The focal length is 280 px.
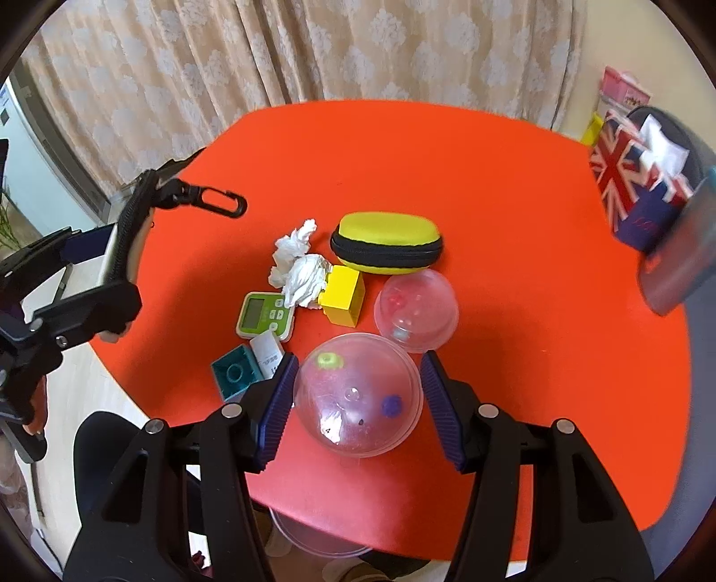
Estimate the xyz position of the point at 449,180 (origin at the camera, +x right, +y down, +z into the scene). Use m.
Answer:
(0.097, -0.116, 0.263)

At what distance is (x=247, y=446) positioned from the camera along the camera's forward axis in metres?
0.067

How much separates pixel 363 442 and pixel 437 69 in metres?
1.193

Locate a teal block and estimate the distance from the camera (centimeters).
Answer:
[235, 374], 17.2 centimeters

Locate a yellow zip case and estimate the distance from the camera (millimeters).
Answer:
(387, 241), 166 millimeters

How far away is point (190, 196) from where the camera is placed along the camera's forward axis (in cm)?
10.2

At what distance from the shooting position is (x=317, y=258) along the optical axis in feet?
0.638

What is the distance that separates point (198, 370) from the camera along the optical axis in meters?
0.196

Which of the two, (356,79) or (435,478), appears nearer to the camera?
(435,478)

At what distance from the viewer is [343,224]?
0.595 feet

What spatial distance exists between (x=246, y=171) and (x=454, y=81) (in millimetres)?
982

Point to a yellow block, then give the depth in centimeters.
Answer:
[343,290], 17.9 centimeters

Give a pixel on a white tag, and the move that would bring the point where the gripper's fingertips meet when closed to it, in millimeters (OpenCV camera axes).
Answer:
(269, 352), offset (-63, 7, 53)

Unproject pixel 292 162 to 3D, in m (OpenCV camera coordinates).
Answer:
(-0.082, -0.161, 0.315)

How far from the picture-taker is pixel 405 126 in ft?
1.077

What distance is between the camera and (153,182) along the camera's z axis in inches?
3.64

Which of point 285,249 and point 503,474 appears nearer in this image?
point 503,474

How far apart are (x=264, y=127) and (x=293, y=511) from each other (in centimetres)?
51.0

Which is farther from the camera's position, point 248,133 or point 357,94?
point 357,94

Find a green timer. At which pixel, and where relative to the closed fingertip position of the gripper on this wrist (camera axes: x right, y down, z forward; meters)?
(264,315), offset (-0.074, -0.017, 0.077)

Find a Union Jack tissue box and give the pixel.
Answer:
(636, 183)

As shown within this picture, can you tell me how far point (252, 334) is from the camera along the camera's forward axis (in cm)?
19.9

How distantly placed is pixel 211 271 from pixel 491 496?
10.83 inches
